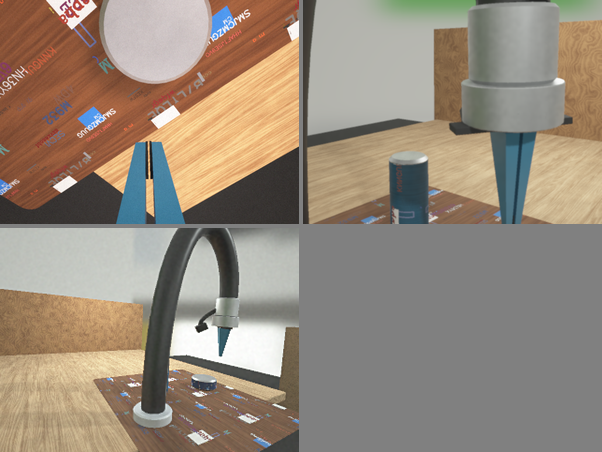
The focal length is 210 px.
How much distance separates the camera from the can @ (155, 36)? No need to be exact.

153 mm

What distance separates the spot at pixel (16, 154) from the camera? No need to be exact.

236 mm

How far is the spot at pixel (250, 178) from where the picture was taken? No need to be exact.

1547 mm

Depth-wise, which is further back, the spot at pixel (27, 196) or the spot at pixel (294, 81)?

The spot at pixel (27, 196)

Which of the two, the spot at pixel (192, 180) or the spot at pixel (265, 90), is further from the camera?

The spot at pixel (192, 180)

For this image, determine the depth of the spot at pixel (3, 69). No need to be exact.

191 mm

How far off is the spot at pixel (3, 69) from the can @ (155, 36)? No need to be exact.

146 mm

